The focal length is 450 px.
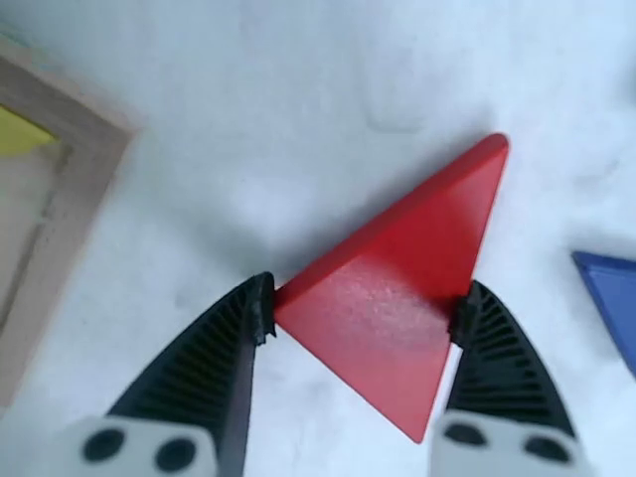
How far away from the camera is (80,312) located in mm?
149

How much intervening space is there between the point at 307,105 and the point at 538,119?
5.7 centimetres

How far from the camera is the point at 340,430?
0.552 feet

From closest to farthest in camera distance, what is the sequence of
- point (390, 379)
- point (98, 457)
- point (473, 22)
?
1. point (98, 457)
2. point (473, 22)
3. point (390, 379)

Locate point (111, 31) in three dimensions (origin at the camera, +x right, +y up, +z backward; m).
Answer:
(-0.048, 0.048, -0.109)

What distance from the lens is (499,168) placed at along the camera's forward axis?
0.356 feet

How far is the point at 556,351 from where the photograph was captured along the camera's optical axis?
0.145 meters

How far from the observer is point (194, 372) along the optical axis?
0.094m

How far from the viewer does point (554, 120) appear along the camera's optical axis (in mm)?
112

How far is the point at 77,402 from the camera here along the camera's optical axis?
0.169m

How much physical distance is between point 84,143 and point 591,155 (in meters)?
0.127

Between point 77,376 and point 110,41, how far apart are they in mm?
117

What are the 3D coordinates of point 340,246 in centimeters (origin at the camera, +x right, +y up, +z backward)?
(0.8, -0.4, -12.6)

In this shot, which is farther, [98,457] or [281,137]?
[281,137]

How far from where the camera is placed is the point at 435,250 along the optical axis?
116 millimetres

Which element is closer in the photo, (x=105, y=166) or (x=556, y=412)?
(x=556, y=412)

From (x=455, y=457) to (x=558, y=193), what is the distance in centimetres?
8.0

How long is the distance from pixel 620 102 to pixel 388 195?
60 millimetres

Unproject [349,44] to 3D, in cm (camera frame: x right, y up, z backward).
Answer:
(0.9, 4.5, -10.8)

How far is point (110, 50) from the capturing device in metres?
0.111

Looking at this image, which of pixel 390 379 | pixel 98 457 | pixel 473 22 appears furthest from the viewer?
pixel 390 379

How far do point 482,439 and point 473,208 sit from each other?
0.055 m

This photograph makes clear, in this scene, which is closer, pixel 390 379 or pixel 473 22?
pixel 473 22
